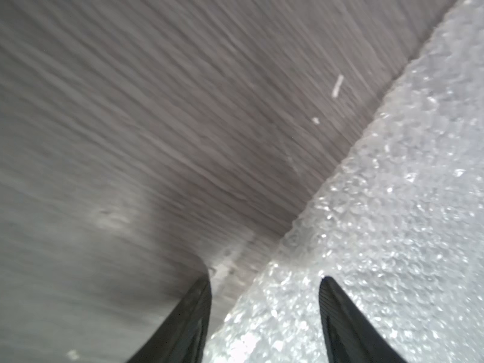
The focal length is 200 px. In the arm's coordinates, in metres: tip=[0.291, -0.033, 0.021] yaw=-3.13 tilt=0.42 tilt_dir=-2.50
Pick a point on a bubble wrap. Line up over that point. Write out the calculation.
Bubble wrap: pixel (422, 224)
Where the gripper would land: (254, 278)
Gap right in the picture ≈ 0.106 m
Gap up in the picture ≈ 0.014 m
Picture right, in the arm's axes = (cos(yaw), sin(yaw)) = (cos(-3.13), sin(-3.13)) = (-1.000, -0.012)
Picture up, in the arm's axes = (-sin(yaw), cos(yaw)) = (0.012, -1.000)
Move = gap right * picture right + gap up * picture up = 0.106 * (-1.000, -0.012) + 0.014 * (0.012, -1.000) = (-0.106, -0.015) m
Target = tip + move = (0.291, -0.033) + (-0.106, -0.015) = (0.185, -0.048) m
Length of the move = sqrt((-0.106)^2 + (-0.015)^2) = 0.107 m
Lined up before moving (within 0.02 m)? 0.107 >= 0.02, so no
